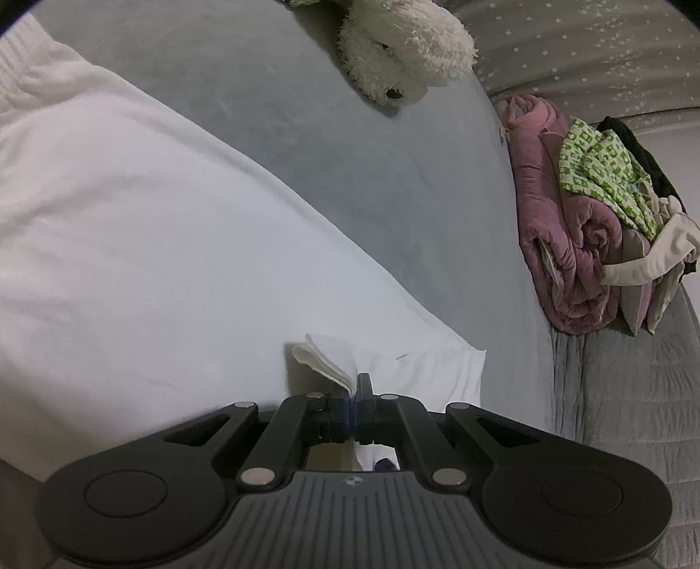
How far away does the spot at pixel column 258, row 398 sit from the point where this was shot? about 13.8 cm
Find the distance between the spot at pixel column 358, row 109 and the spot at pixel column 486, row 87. about 218.8 cm
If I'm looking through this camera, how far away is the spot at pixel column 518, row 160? about 90.7 cm
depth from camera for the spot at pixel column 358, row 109 about 24.8 cm
